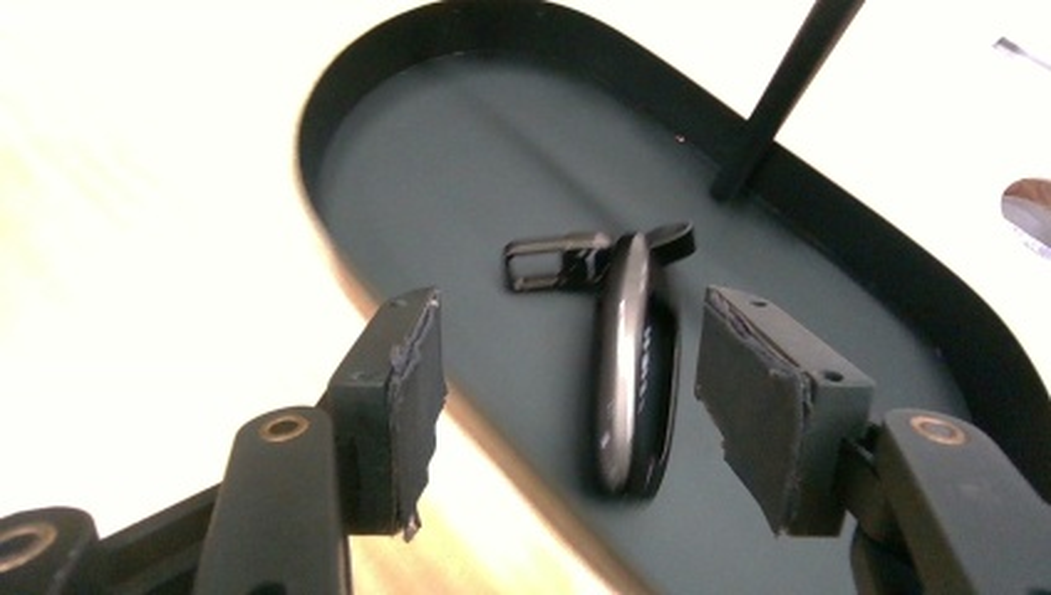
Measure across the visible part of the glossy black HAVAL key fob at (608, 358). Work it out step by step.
True size ≈ 9.0 cm
Edges: (597, 234), (621, 490)
Size in pixels = √((621 - 597)² + (490 - 234)²) = 257 px
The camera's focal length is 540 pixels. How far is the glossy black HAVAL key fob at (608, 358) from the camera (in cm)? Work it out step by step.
Depth = focal length × true size / size in pixels = 540 × 9.0 / 257 = 18.9 cm
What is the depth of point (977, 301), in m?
0.187
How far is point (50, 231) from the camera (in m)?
0.212
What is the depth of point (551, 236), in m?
0.206
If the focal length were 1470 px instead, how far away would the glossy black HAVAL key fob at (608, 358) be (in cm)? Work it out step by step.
Depth = focal length × true size / size in pixels = 1470 × 9.0 / 257 = 51.5 cm
